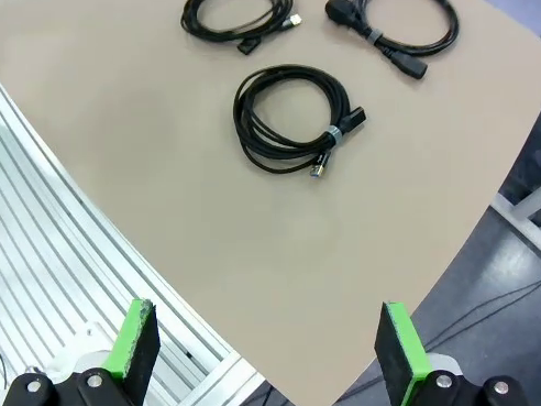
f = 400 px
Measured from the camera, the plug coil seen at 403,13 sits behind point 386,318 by 38 centimetres.
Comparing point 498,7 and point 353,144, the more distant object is point 498,7.
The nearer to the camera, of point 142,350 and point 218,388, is point 142,350.
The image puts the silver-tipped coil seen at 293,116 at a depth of 46 centimetres.
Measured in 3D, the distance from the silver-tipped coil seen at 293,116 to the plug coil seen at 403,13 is 23 centimetres.
